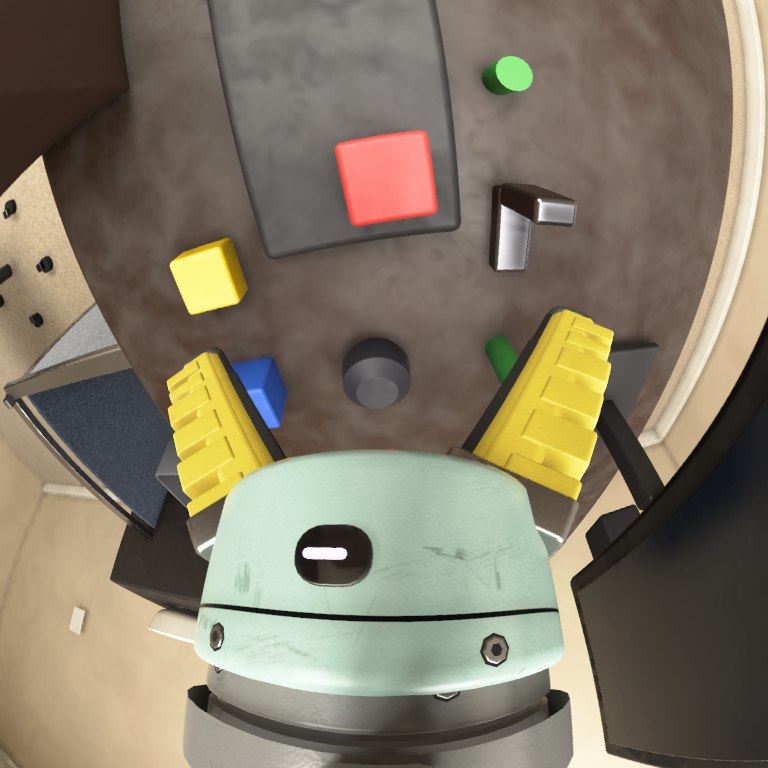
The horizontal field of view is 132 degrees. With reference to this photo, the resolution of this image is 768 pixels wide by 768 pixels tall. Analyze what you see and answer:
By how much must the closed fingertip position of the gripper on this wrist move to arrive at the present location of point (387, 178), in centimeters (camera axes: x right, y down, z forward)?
(0.2, -9.9, 3.6)

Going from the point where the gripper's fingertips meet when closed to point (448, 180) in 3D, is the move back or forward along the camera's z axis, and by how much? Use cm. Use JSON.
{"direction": "forward", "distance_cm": 7.9}

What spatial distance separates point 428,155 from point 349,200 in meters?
0.049

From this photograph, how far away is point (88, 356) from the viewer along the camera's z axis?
0.432m

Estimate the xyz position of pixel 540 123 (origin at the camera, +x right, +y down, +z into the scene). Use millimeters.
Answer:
(117, -195, 177)

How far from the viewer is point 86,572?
1.401 m

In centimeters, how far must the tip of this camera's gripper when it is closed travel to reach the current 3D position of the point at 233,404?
5.4

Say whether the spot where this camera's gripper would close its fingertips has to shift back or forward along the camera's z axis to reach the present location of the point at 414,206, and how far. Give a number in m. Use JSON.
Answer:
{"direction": "forward", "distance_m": 0.047}

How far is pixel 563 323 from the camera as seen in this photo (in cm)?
9.1

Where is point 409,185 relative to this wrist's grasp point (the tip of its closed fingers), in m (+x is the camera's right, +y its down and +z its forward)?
(0.014, -0.097, 0.039)

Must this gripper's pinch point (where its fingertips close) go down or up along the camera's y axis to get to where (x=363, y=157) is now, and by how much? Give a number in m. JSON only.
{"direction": "up", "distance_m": 0.108}

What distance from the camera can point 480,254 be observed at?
0.252 meters

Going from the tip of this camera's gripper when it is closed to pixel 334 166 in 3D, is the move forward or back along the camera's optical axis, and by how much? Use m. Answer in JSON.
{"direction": "forward", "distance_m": 0.070}

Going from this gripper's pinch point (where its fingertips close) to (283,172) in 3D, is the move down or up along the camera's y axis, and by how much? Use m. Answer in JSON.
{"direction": "up", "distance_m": 0.133}

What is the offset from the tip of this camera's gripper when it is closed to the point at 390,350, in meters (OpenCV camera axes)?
(0.006, -0.019, 0.166)

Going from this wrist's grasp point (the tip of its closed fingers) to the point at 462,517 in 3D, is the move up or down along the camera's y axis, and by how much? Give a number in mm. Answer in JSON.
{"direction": "down", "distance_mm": 27}

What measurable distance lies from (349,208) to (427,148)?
5.4 cm

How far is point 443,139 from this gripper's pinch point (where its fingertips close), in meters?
0.168

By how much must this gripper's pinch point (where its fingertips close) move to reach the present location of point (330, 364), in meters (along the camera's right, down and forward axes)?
(-0.051, -0.009, 0.200)

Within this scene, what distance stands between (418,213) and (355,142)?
53 millimetres
